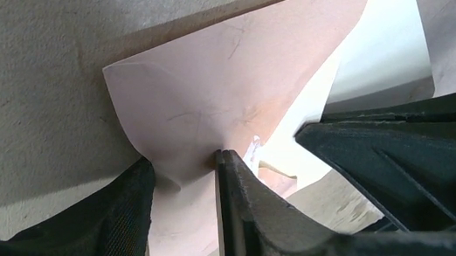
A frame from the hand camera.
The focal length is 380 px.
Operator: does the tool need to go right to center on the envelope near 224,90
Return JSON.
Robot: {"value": true}
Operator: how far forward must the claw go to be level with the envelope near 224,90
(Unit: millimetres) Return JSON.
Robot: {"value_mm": 17}
